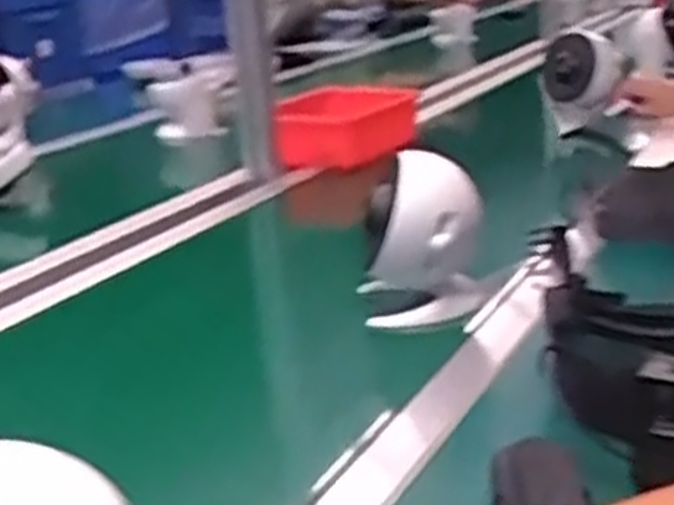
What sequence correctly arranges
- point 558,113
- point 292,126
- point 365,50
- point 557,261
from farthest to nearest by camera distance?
1. point 365,50
2. point 558,113
3. point 292,126
4. point 557,261

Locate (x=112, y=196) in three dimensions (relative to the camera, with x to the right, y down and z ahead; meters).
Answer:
(-0.361, -0.090, 1.734)

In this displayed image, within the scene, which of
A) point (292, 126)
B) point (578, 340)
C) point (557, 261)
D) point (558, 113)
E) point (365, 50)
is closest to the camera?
point (578, 340)

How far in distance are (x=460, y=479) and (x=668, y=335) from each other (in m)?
0.18

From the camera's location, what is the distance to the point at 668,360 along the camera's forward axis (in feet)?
1.88

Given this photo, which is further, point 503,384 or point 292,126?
point 292,126

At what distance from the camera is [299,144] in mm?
1436

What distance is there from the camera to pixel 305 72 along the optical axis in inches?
96.54

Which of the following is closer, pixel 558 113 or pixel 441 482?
pixel 441 482

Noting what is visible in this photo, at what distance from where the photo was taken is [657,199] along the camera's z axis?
1054 millimetres

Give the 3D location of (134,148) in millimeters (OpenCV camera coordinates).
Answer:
(-314, -162, 1669)

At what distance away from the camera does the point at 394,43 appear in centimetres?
280.4

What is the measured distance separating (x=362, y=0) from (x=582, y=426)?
2.26 m

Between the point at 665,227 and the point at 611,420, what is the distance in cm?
43.3

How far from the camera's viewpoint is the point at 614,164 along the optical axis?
1535 millimetres

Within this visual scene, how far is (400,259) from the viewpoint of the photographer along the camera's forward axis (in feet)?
2.92

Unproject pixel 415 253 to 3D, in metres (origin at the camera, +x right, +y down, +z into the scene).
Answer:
(0.066, 0.001, 0.880)

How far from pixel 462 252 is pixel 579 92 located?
2.521ft

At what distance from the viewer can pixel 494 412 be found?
0.76 metres

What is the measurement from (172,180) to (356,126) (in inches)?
15.93

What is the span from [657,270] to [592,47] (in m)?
0.56

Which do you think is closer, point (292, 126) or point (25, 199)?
point (292, 126)

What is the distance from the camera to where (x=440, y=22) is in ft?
9.18
